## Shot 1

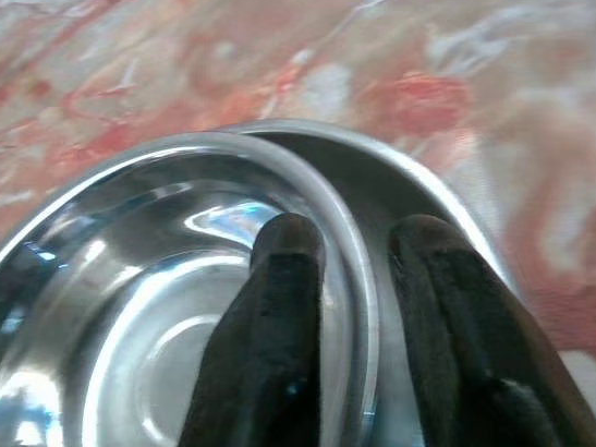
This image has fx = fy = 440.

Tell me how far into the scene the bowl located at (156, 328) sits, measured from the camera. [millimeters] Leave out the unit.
161

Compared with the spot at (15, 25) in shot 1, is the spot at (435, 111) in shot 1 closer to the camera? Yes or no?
Yes.

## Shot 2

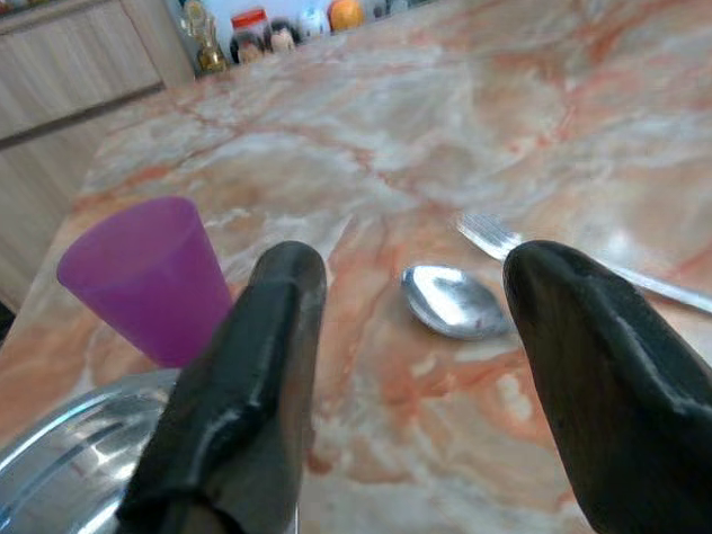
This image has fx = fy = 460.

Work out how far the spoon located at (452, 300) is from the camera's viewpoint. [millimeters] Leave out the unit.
229

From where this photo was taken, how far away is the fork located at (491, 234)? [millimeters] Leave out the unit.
281

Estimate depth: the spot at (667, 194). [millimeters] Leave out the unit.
270

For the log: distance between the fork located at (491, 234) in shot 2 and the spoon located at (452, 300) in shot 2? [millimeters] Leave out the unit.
73

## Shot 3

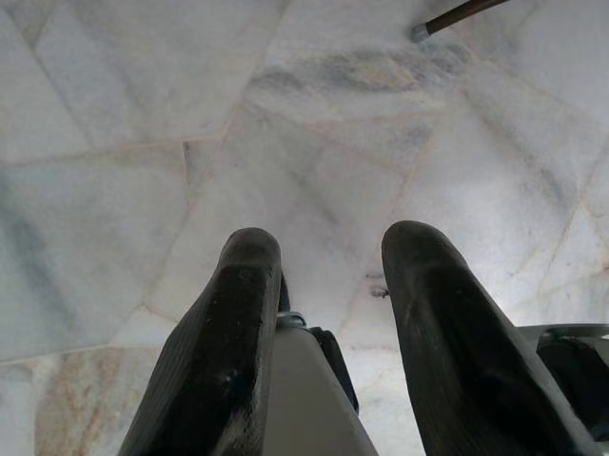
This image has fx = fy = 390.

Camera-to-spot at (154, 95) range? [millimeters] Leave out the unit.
631

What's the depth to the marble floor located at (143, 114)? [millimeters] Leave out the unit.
630

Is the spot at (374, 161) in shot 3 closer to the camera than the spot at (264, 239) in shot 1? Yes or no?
No.

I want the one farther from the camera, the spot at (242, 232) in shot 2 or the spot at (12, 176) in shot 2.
spot at (12, 176) in shot 2

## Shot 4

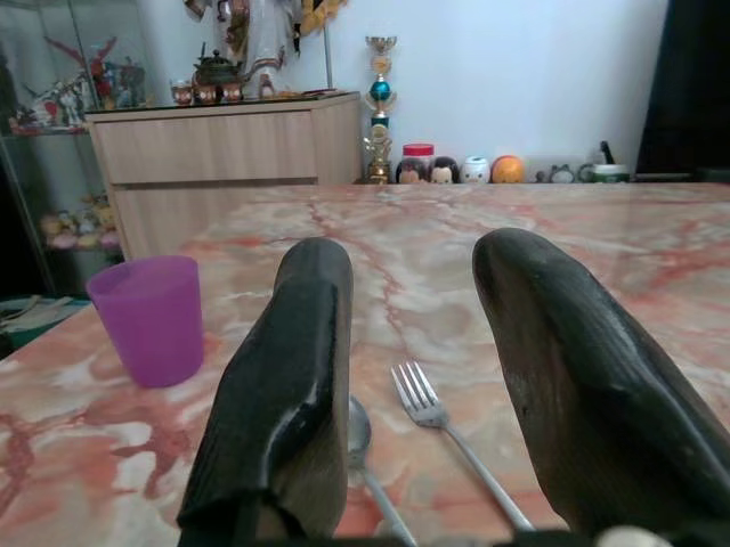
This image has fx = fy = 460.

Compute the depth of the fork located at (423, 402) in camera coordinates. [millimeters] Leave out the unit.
296

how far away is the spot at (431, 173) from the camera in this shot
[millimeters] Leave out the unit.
1460

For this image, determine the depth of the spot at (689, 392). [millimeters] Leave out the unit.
63

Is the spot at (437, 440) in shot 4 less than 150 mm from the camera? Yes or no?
No.

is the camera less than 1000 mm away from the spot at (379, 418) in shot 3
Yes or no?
Yes.

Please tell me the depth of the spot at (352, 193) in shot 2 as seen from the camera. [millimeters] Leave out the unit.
366

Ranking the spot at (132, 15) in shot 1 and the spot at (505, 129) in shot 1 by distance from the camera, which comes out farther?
spot at (132, 15) in shot 1

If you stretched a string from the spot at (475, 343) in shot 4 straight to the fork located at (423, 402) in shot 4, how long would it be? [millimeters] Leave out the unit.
86

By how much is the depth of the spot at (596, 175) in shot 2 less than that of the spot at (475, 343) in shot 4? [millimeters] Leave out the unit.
59

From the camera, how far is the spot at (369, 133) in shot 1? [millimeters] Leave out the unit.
189

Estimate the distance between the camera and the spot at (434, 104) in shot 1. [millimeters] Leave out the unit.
186

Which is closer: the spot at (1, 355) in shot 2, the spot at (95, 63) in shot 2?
spot at (1, 355) in shot 2

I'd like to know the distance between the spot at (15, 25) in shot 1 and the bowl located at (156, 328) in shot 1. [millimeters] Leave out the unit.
457

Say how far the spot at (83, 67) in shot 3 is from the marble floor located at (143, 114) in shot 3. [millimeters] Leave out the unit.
121

